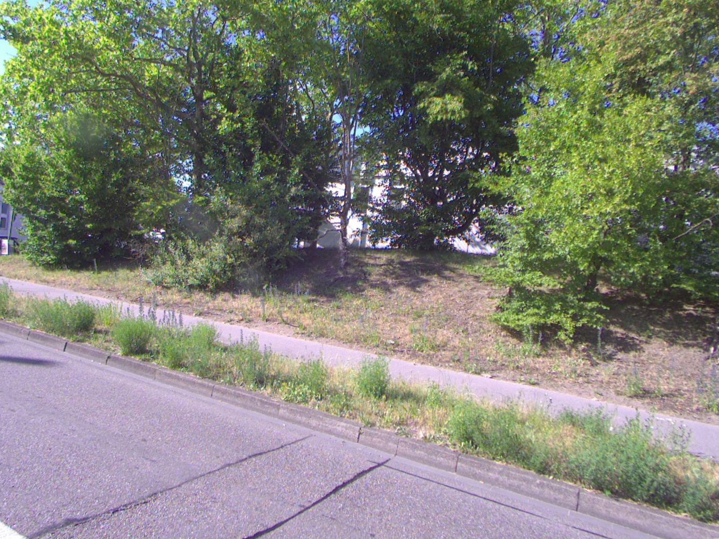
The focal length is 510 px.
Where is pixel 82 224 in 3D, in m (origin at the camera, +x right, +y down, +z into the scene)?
(-9.08, -1.42, 15.98)

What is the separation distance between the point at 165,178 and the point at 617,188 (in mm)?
11427

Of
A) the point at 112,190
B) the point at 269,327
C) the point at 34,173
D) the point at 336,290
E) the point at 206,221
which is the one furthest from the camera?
the point at 34,173

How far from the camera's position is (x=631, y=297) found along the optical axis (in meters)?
11.6

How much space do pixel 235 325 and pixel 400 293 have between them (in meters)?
4.10

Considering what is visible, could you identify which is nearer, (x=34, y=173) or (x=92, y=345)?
(x=92, y=345)

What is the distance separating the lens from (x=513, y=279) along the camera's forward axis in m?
10.3

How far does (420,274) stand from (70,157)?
36.5ft

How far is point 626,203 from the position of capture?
31.3 ft

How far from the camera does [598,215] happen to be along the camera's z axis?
9049 mm

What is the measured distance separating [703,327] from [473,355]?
4.37 m

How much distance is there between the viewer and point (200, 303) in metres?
12.0

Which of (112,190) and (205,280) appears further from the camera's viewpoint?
(112,190)

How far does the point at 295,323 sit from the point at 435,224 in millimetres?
7003

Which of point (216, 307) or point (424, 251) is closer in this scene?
point (216, 307)

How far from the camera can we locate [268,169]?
16.1 m

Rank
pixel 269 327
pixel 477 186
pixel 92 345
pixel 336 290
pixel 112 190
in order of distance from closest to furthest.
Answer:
1. pixel 92 345
2. pixel 269 327
3. pixel 477 186
4. pixel 336 290
5. pixel 112 190

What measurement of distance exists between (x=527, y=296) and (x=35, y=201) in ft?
51.2

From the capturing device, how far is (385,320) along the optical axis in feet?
37.5

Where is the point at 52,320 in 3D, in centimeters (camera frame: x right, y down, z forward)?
(-492, 79, 772)

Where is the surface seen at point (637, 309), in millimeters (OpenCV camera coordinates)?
(5677, 796, 11098)

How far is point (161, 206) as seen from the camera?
13.9 metres

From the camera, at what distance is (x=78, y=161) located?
1593cm
